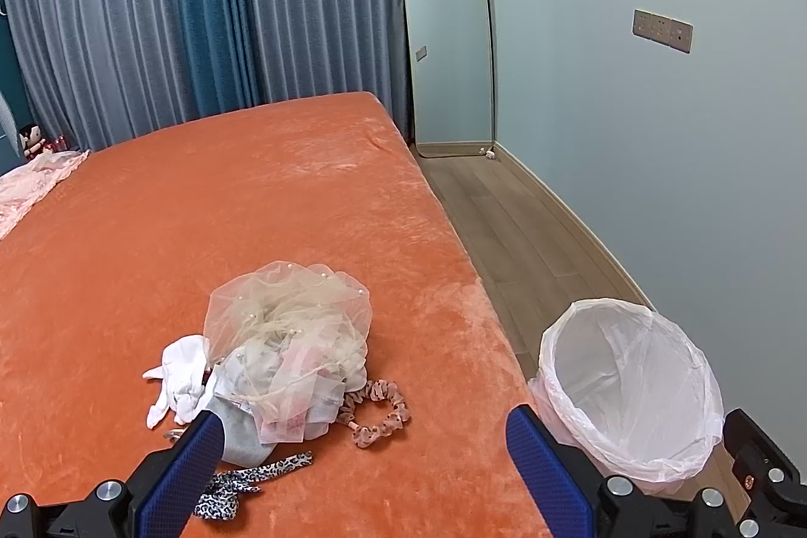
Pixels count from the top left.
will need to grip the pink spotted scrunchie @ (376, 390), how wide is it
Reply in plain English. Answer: About 61 millimeters.
